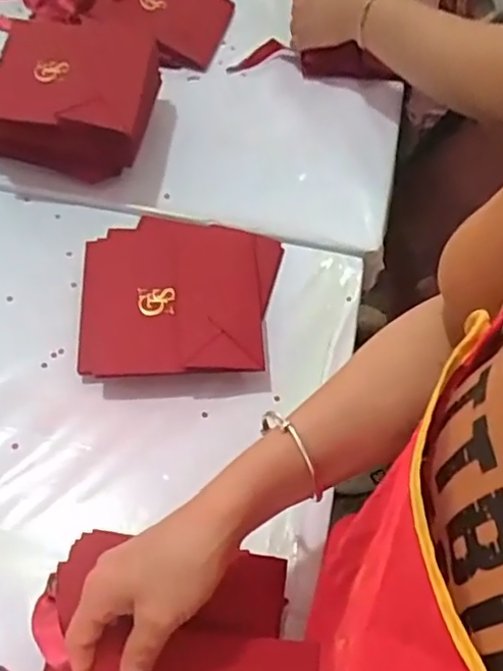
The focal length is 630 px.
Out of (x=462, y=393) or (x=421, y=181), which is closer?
(x=462, y=393)

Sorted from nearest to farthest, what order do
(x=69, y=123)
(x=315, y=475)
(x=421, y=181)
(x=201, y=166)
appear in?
(x=315, y=475) → (x=69, y=123) → (x=201, y=166) → (x=421, y=181)

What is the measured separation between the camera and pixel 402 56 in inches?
27.96

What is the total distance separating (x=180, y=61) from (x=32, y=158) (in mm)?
243

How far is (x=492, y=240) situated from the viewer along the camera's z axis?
302 millimetres

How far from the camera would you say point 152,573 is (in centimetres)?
32.2

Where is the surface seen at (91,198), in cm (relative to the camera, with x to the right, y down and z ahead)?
(-16.2, -13.4, 65.8)

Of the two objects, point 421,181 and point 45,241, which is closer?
point 45,241

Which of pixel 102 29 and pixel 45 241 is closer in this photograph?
pixel 45 241

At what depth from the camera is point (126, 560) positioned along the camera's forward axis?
1.103ft

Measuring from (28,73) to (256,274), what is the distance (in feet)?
0.952

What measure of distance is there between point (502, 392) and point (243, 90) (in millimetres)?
663

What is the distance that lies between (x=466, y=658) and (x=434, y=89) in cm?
65.9

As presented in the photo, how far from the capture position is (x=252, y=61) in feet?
2.615

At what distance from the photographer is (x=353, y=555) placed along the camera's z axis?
354mm

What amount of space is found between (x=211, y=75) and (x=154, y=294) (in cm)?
35.9

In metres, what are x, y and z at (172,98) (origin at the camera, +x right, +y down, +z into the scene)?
(-0.089, -0.260, 0.750)

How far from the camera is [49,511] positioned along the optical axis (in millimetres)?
462

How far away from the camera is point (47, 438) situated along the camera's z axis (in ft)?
1.636

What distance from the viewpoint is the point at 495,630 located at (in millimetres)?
164

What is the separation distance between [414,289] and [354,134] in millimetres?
238

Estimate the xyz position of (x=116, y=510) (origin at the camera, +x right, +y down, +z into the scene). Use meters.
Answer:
(-0.104, 0.135, 0.470)

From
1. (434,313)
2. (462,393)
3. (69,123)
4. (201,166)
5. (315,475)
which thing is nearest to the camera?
(462,393)
